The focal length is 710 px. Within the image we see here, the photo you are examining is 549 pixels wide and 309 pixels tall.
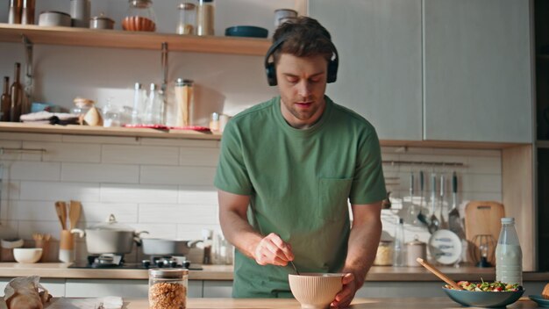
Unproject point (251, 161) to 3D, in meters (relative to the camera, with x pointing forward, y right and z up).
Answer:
(2.32, -0.08, -0.02)

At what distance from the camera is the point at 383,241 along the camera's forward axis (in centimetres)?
413

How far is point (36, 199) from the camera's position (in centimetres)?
405

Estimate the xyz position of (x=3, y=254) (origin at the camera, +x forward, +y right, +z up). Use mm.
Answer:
(3807, -1449, -531)

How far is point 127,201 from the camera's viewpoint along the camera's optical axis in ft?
13.5

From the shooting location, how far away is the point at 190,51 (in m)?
4.20

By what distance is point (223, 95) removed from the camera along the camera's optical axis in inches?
166

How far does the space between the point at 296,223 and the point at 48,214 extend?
7.23ft

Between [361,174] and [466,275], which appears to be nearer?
[361,174]

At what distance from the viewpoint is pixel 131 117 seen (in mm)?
4094

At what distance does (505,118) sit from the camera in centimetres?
404

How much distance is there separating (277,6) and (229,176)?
7.26 ft

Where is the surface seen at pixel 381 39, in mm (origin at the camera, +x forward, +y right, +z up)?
(3980, 595, 644)

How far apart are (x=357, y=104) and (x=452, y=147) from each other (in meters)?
0.83

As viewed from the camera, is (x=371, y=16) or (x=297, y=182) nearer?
(x=297, y=182)

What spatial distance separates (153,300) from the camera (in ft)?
5.86

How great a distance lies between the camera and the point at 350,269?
7.12ft

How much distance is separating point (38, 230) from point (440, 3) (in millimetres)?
2618

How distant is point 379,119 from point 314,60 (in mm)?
1796

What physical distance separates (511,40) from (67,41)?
254cm
